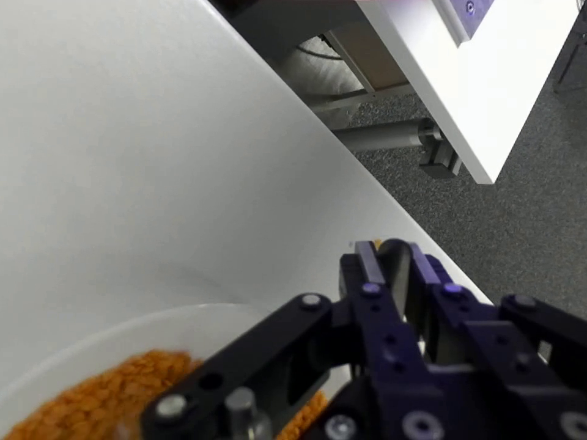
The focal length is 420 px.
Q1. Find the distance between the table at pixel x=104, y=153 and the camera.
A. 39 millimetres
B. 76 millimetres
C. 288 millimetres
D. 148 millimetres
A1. D

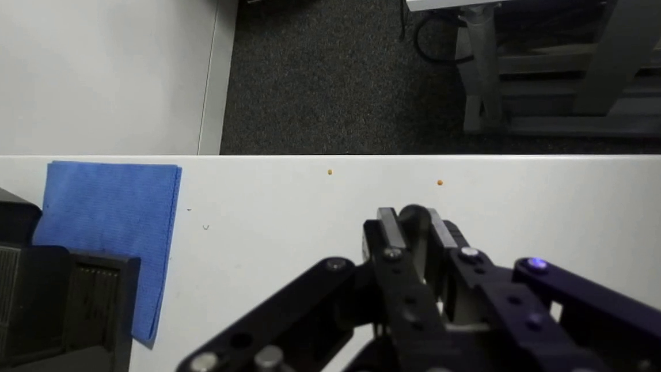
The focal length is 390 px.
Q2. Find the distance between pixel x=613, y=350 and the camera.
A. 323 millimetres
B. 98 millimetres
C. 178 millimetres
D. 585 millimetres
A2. B

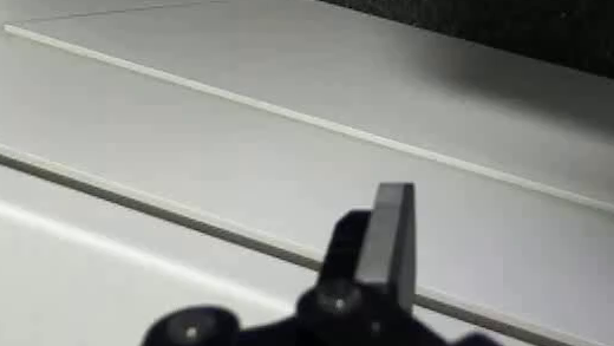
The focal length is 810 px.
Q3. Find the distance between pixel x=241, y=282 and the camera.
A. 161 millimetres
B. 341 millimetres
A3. B

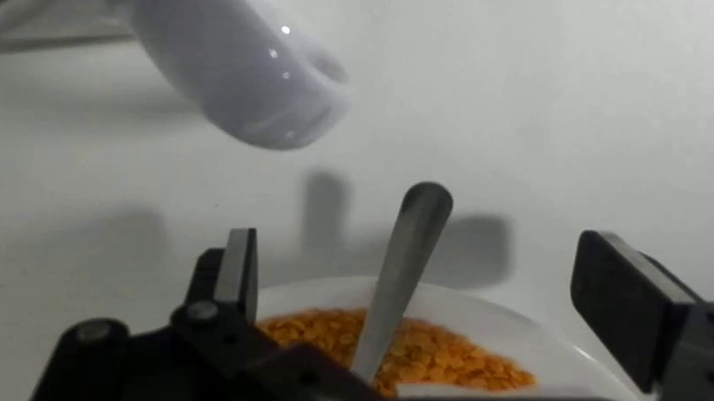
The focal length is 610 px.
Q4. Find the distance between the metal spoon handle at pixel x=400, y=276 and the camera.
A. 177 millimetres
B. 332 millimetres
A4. A

